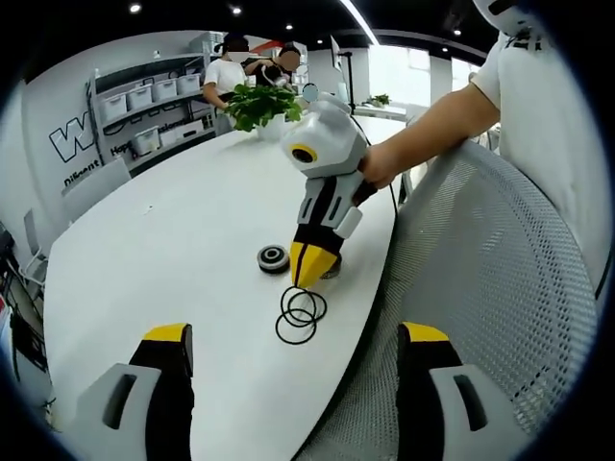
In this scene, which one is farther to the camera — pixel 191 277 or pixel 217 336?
pixel 191 277

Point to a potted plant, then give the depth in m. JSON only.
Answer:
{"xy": [258, 101], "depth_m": 0.719}

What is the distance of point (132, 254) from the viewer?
0.315 metres

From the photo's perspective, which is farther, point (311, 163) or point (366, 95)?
point (366, 95)

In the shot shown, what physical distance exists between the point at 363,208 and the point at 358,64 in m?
5.417

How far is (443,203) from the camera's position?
0.229 m

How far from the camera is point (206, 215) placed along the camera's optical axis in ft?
1.307

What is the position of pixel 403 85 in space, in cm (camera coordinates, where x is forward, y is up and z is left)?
(349.9, 359.8, -240.1)

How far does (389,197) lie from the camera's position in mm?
407

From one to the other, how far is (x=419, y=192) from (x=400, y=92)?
519.2 centimetres

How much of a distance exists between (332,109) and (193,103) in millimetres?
2956

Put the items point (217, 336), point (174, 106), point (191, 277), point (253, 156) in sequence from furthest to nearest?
point (174, 106)
point (253, 156)
point (191, 277)
point (217, 336)

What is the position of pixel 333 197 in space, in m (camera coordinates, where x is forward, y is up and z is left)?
(0.210, 0.039, -0.032)

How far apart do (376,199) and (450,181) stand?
18.2 cm

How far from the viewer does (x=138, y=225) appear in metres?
0.403

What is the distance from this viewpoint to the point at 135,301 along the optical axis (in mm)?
228

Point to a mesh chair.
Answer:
[479, 287]

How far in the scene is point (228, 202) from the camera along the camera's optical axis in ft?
1.419

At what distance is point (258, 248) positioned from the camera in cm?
30.9
